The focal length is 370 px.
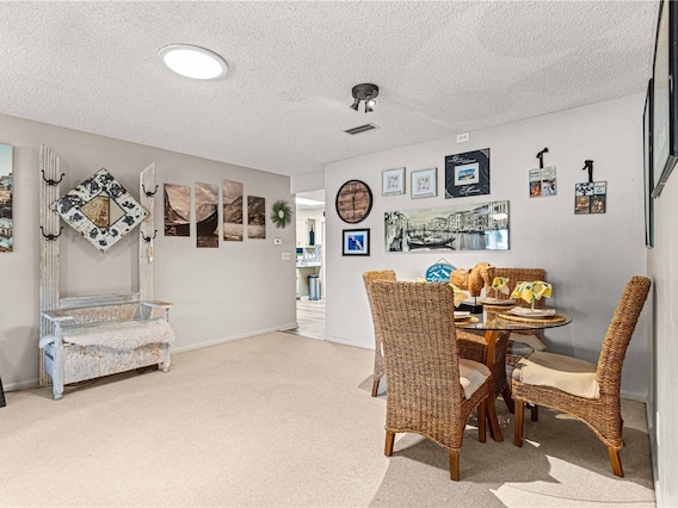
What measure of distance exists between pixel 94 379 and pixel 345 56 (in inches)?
142

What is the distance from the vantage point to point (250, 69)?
255 cm

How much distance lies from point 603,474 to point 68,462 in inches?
115

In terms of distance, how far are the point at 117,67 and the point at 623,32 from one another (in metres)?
3.15

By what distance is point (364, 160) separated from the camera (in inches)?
186

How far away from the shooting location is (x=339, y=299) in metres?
4.98

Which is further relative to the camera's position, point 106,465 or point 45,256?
point 45,256

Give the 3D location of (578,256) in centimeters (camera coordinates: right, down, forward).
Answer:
(208, 2, 322)

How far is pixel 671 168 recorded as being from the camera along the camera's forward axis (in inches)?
43.9

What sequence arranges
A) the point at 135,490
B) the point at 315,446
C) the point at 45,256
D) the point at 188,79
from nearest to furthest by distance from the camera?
1. the point at 135,490
2. the point at 315,446
3. the point at 188,79
4. the point at 45,256

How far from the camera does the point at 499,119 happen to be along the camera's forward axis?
11.5ft

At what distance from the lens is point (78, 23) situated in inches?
80.3

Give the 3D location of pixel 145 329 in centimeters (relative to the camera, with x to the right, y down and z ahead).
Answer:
(-186, 73, 360)

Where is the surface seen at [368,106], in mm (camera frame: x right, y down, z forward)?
(226, -1129, 2855)

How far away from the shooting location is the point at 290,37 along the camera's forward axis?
2.18 meters

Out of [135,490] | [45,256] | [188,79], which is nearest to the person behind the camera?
[135,490]

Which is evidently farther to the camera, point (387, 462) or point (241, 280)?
point (241, 280)

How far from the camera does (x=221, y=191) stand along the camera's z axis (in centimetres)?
501

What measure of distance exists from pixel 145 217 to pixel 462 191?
11.4ft

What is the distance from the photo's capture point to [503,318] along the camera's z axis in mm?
2316

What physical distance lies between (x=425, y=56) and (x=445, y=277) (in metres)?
2.29

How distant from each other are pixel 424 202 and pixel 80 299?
3698 millimetres

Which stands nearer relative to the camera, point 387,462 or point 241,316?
point 387,462
